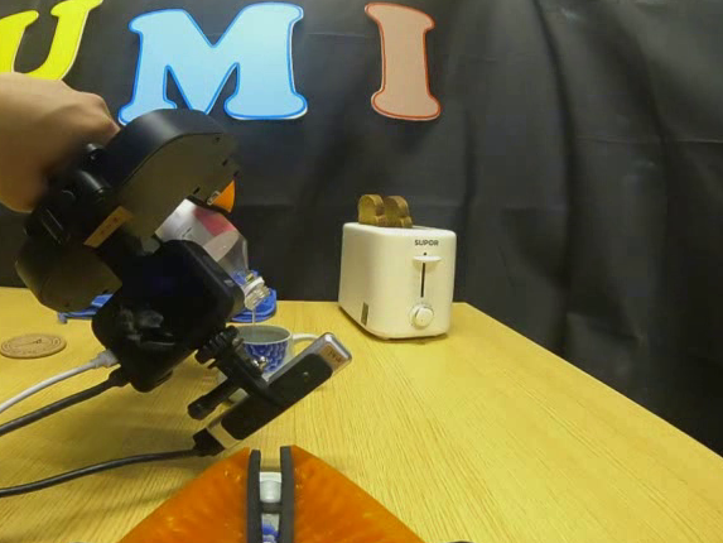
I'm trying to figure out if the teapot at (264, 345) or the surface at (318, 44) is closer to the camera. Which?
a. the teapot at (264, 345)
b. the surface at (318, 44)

a

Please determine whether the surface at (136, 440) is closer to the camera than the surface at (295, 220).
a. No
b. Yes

b

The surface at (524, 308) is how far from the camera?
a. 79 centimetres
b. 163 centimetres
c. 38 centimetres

a

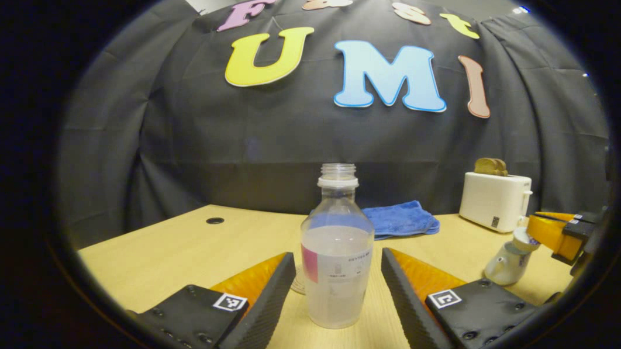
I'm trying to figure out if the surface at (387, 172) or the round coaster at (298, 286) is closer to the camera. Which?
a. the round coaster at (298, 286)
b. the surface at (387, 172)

a

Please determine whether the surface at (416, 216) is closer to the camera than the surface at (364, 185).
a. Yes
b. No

a

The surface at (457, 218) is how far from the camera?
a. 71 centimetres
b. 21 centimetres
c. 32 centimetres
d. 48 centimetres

d

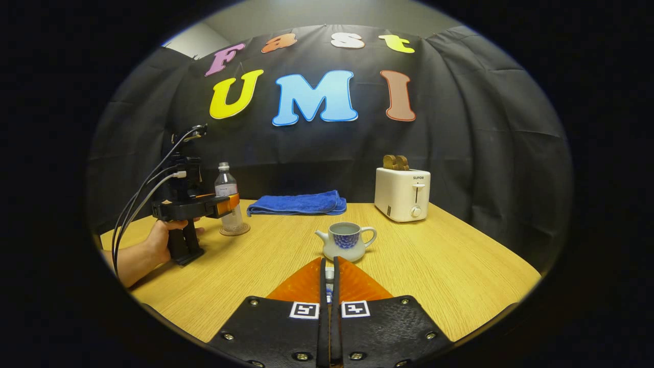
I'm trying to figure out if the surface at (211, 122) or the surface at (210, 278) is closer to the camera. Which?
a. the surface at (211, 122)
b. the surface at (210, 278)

b

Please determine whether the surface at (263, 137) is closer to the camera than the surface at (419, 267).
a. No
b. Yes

a

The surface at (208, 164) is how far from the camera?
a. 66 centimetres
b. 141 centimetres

a

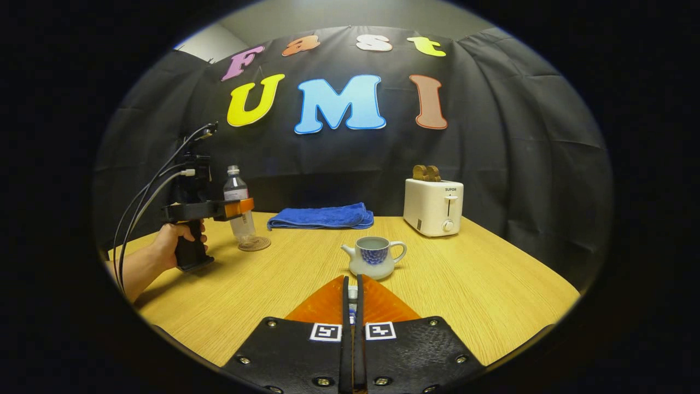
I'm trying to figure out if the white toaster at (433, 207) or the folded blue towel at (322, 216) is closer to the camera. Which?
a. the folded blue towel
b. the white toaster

b

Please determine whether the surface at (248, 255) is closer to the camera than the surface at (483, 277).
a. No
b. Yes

a

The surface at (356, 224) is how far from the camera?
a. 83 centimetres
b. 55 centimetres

b

